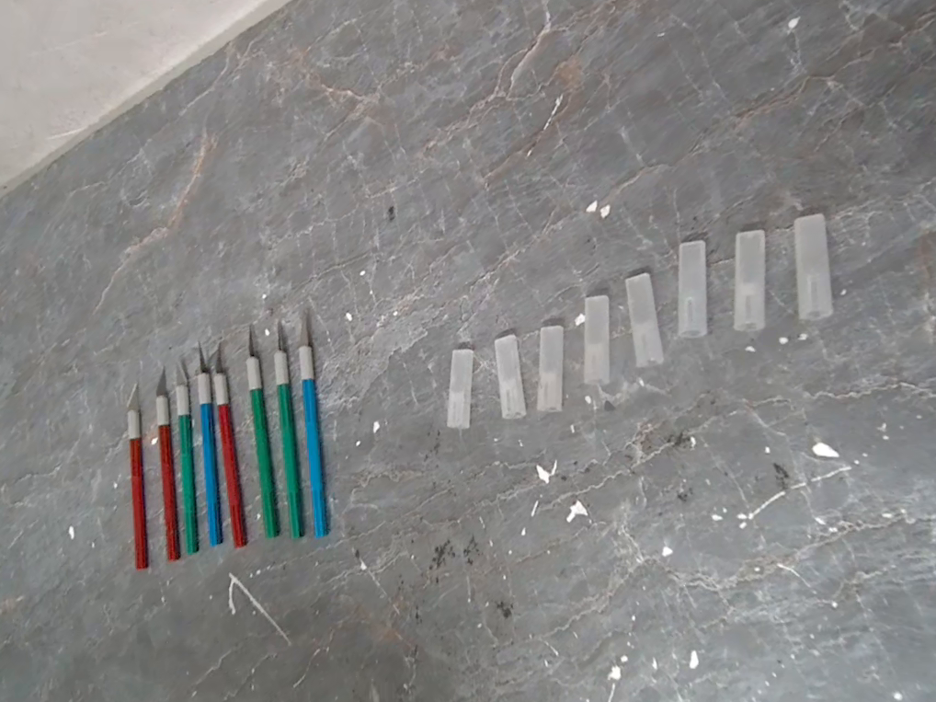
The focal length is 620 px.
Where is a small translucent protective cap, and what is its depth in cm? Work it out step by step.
Position in the image: (747, 263)
Edge pixels: (749, 330), (750, 231)
Size in the image = sqrt((750 - 749)**2 + (330 - 231)**2) = 99 px
Actual size ~ 4.2 cm
Depth = focal length * actual size / size in the image = 620 * 4.2 / 99 = 26.3 cm
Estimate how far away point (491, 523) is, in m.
0.33
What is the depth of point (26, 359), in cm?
57.6
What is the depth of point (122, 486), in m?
0.49
